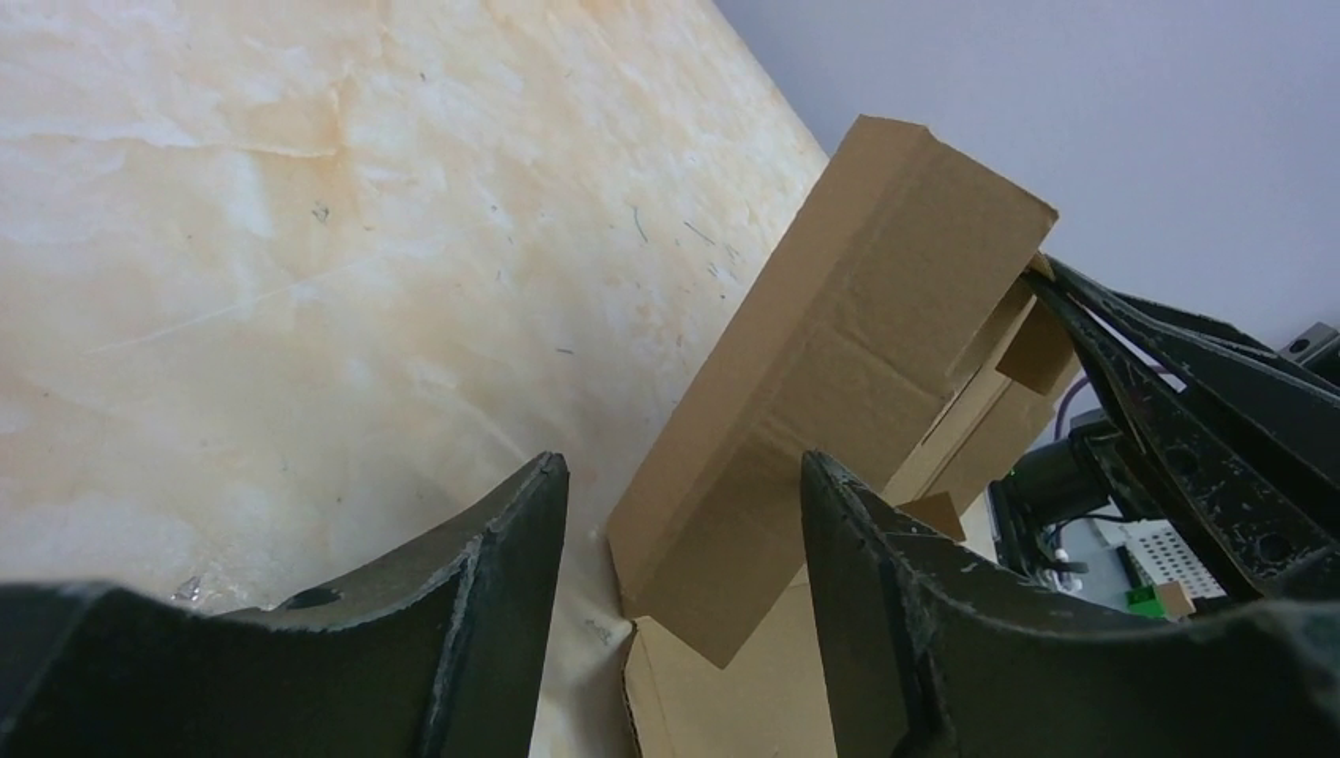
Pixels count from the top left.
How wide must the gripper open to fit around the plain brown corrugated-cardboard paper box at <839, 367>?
Close to 5.4 centimetres.

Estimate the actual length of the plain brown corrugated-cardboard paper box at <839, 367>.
13.2 centimetres, roughly.

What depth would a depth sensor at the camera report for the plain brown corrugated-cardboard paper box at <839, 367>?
15.3 centimetres from the camera.

